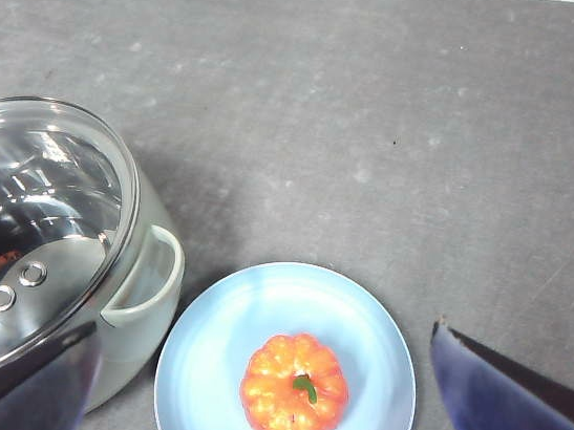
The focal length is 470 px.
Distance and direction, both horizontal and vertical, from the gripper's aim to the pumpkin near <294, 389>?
right: 0.019 m, down: 0.140 m
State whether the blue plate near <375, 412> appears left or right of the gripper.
right
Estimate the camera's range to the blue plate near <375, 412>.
0.365 m
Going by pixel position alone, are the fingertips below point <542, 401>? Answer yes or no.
no
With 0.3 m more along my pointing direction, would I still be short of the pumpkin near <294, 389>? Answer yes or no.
no
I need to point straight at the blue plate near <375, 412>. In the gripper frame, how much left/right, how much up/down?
right: 0.083 m, down: 0.182 m
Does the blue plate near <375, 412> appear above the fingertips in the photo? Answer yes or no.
no
